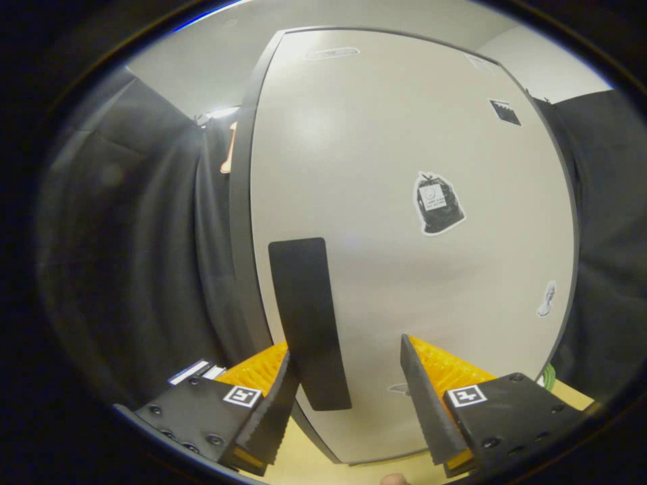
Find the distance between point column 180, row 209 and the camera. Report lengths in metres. about 0.620 m
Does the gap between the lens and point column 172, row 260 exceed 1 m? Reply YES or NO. NO
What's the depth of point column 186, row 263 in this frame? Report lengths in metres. about 0.605 m
